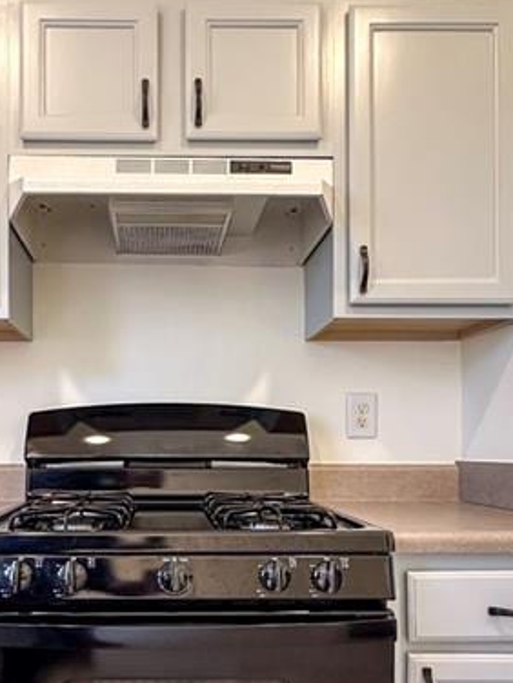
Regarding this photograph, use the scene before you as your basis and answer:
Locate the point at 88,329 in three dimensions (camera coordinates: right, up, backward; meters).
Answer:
(-0.46, 0.03, -2.00)

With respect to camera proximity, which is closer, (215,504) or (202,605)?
(202,605)

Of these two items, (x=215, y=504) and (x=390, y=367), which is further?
(x=390, y=367)

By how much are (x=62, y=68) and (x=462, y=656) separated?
152 centimetres

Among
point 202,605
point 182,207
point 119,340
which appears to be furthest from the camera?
point 119,340

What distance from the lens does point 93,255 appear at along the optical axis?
6.52 ft

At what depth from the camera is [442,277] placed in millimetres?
1845

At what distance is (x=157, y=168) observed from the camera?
1642 mm

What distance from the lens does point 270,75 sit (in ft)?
6.03

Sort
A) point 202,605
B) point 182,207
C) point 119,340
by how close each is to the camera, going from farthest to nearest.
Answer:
point 119,340
point 182,207
point 202,605

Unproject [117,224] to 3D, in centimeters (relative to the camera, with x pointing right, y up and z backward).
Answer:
(-33, 27, -177)

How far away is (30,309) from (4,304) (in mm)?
251

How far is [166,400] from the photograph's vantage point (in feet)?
6.59

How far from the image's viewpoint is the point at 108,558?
4.02ft

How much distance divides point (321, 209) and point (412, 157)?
0.93 ft

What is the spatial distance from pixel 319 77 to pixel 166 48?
357mm

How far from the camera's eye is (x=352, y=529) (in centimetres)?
135

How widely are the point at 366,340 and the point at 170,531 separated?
94cm

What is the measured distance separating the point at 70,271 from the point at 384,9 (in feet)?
3.19

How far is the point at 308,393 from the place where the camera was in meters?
2.08

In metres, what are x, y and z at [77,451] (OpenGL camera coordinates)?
(-0.46, -0.28, -1.86)

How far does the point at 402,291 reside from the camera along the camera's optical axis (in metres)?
1.83
